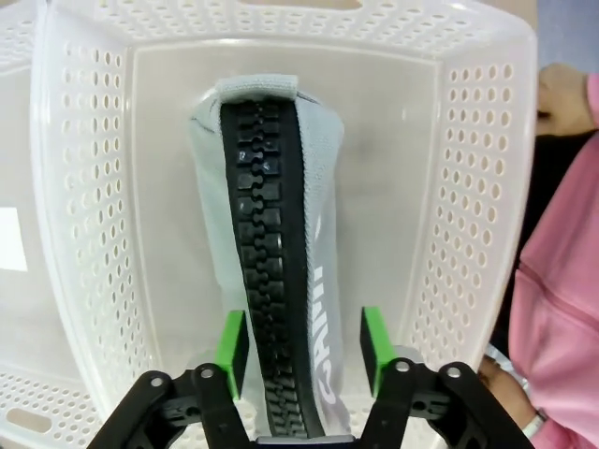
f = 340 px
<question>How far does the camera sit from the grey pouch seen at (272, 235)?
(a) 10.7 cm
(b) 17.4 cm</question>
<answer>(a)</answer>
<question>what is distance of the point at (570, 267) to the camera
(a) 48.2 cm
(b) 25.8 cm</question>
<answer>(b)</answer>
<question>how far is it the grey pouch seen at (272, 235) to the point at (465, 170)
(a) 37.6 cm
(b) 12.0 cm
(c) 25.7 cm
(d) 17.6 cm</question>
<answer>(b)</answer>
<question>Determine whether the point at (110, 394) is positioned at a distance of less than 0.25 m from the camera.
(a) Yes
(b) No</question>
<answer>(a)</answer>
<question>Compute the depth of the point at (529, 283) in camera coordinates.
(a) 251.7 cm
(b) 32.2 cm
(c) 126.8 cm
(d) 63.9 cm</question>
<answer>(b)</answer>
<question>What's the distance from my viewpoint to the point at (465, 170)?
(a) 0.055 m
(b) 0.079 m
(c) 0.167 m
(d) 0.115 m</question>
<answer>(c)</answer>
